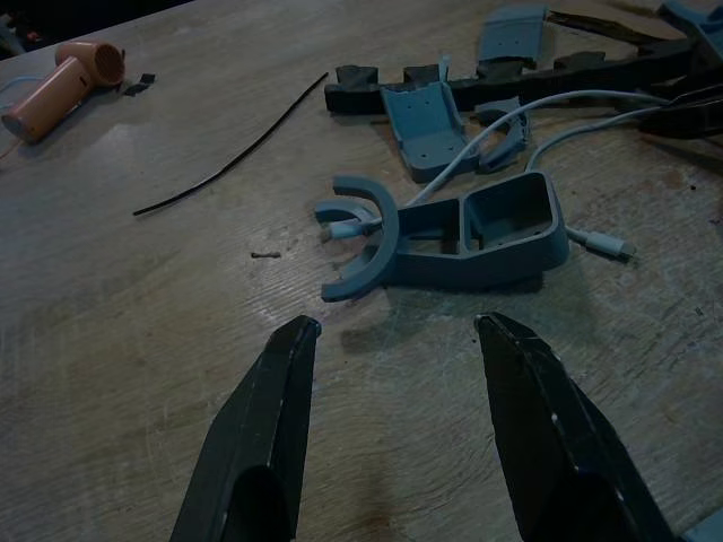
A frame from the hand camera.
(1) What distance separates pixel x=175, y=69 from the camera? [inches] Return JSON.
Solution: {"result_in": 17}
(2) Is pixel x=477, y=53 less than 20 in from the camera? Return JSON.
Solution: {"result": true}
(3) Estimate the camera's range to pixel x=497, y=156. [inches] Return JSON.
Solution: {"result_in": 10}
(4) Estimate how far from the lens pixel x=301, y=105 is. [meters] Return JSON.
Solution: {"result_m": 0.35}
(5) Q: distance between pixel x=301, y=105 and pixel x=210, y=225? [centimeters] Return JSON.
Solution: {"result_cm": 13}
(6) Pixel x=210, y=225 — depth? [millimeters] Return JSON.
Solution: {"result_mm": 273}
